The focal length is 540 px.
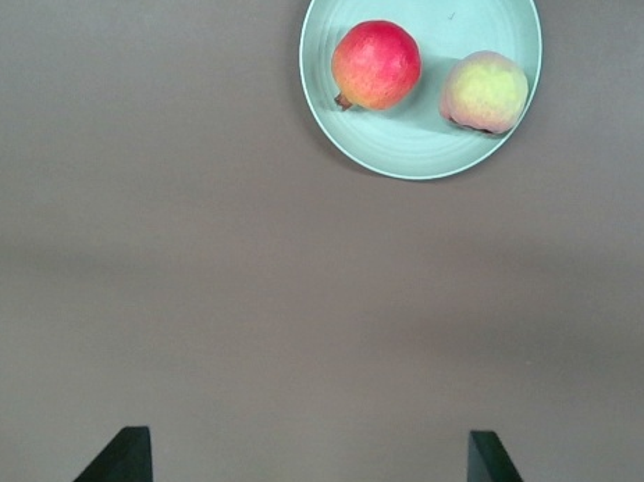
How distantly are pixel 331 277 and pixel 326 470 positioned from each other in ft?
0.821

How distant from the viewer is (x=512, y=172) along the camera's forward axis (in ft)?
1.787

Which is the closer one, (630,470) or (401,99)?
(401,99)

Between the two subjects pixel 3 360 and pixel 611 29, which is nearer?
pixel 611 29

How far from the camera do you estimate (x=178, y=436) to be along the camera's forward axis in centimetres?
65.3

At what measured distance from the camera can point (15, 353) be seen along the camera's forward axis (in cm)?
63.5

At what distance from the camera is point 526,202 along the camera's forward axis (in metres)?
0.551

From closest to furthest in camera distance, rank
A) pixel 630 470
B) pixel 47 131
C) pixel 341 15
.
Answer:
pixel 341 15 < pixel 47 131 < pixel 630 470

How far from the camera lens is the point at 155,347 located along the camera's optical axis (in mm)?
622

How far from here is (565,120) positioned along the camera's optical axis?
20.77 inches

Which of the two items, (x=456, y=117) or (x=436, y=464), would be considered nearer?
(x=456, y=117)

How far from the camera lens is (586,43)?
0.508 metres

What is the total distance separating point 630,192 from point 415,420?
347 mm

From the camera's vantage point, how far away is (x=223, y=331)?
612 millimetres

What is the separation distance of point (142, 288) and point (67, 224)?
10.4 cm

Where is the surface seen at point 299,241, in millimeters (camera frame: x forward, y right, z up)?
(578, -23, 0)

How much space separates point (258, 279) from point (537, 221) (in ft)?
1.002

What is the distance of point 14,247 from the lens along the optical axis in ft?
1.972

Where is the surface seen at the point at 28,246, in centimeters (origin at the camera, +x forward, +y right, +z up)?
(60.0, -31.9, -0.6)

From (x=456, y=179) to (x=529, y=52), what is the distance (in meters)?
0.139

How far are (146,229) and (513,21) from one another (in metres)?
0.425

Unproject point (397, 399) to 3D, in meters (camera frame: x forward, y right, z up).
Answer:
(0.621, 0.088, -0.185)

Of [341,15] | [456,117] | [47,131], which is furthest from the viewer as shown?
[47,131]
